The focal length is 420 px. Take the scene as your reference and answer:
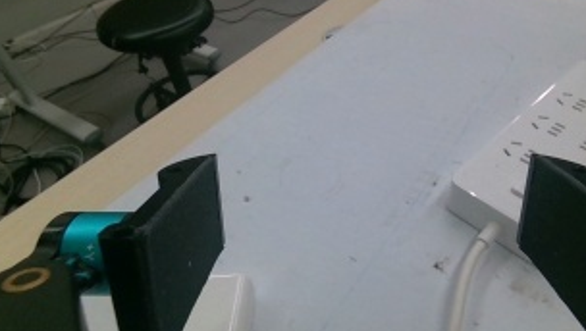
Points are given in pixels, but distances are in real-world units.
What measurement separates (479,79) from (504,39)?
98mm

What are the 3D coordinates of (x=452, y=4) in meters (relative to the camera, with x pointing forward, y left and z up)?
(0.549, -0.215, 0.218)

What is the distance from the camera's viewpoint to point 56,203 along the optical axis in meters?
0.372

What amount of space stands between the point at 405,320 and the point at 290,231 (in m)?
0.103

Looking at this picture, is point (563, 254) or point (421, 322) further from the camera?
point (421, 322)

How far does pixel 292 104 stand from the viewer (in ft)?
1.376

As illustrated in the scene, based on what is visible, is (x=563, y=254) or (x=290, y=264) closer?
(x=563, y=254)

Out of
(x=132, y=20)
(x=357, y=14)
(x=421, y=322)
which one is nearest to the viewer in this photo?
(x=421, y=322)

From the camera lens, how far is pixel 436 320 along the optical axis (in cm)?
24.1

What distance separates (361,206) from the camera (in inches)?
12.33

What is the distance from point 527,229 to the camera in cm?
9.6

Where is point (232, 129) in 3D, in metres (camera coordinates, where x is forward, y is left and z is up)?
(0.401, 0.056, 0.033)

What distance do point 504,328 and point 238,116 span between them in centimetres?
29.2

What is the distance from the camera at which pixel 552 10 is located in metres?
0.514

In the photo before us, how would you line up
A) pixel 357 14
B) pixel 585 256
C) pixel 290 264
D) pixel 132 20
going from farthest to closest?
1. pixel 132 20
2. pixel 357 14
3. pixel 290 264
4. pixel 585 256

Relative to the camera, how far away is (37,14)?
167.4cm

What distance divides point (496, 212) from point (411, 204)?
6.5cm

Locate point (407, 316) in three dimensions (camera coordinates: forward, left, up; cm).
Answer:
(24.5, -7.0, -9.2)

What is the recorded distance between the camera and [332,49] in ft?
1.612

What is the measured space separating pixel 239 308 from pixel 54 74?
6.573 ft

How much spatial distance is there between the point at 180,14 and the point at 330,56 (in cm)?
83.3

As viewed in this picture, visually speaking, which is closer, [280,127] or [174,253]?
[174,253]

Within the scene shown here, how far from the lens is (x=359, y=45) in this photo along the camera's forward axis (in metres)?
0.491
